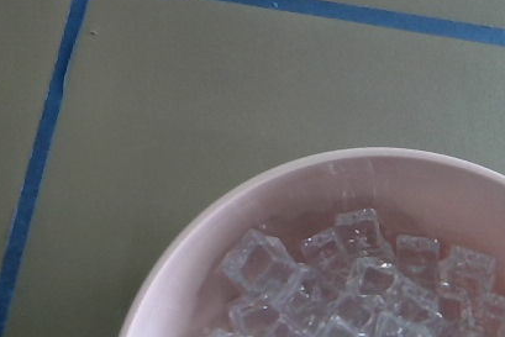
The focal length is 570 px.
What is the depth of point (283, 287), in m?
0.24
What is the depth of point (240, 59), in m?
0.30
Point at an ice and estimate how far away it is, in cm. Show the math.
Location: (417, 251)
Opposite edges: (416, 282), (418, 236)
Span in the image = √((418 − 416)² + (282 − 236)²) = 46 px
Physical span ≈ 1.9 cm
Distance = focal length × physical span ÷ span in the image = 570 × 1.9 ÷ 46 = 23.5 cm
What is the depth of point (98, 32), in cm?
30.8
